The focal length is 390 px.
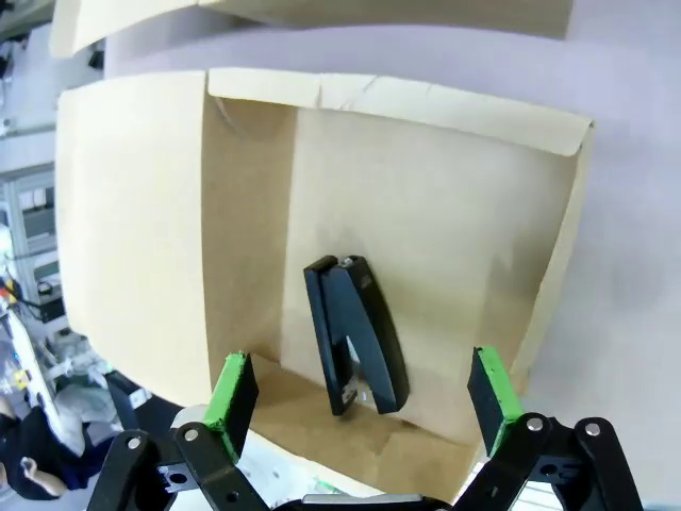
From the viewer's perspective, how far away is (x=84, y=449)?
1778 mm

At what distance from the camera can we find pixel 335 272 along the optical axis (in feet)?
0.822

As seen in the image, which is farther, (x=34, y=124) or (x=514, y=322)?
(x=34, y=124)

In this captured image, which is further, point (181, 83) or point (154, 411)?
point (154, 411)

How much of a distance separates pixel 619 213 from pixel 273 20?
24.3 centimetres

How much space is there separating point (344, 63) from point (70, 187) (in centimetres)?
23.6

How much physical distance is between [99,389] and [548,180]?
238.1cm

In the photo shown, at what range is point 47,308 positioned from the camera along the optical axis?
1341mm

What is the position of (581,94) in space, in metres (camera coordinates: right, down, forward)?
(0.131, -0.092, 0.170)

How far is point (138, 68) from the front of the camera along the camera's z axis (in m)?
0.323

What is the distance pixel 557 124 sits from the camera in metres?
0.117

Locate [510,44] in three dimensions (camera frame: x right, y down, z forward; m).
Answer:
(0.095, -0.122, 0.180)

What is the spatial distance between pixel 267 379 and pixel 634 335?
277mm

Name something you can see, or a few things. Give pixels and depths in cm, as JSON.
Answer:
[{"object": "box", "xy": [129, 213], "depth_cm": 23.5}, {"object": "black stapler", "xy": [356, 335], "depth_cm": 25.9}]

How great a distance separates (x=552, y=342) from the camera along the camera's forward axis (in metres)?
0.218

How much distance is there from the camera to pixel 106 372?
168.5 cm

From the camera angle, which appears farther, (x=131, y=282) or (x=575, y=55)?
(x=131, y=282)

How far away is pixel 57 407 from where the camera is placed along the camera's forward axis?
1546mm
